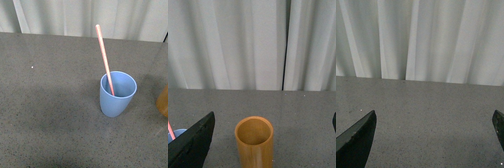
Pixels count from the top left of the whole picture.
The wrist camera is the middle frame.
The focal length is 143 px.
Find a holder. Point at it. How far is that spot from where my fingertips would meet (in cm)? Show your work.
Where the fingertips would meet: at (270, 116), depth: about 10.0 cm
Holder: at (253, 140), depth: about 34.1 cm
Ahead = object depth - fingertip depth = 34.1 - 10.0 = 24.1 cm
Right of the fingertips: about -2.1 cm
Down from the fingertips: about 11.4 cm
Distance = sqrt(ahead^2 + right^2 + down^2) = sqrt(24.1^2 + (-2.1)^2 + 11.4^2) = 26.7 cm
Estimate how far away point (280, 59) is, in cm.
59.9
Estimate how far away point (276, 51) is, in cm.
56.2
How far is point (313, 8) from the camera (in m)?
0.505
